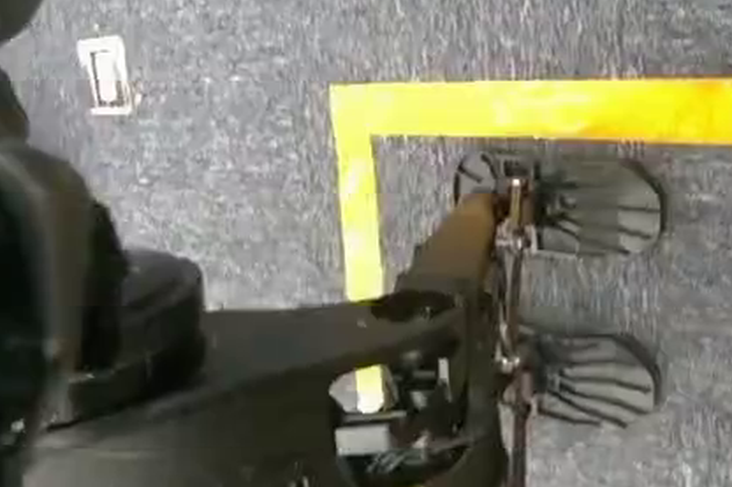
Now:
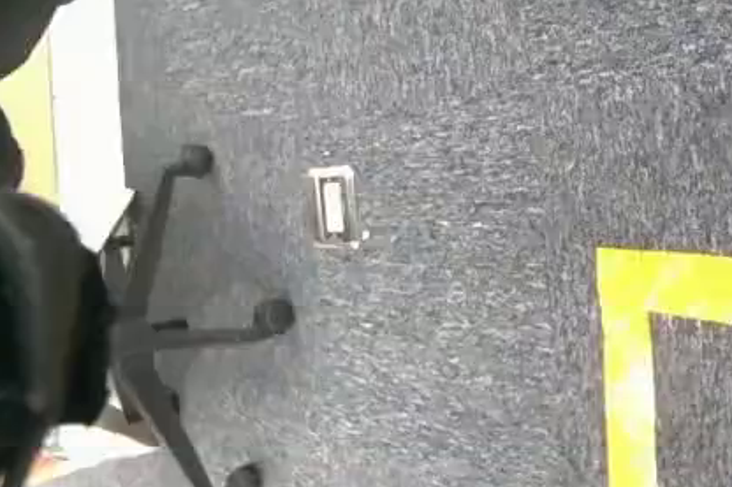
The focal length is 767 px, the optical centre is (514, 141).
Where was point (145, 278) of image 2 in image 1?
out of view
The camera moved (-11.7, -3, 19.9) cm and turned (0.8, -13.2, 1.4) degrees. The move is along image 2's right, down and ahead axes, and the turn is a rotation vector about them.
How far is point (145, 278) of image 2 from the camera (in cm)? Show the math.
Match in image 1: out of view, so can't triangulate
Depth by eye ≈ 123.3 cm
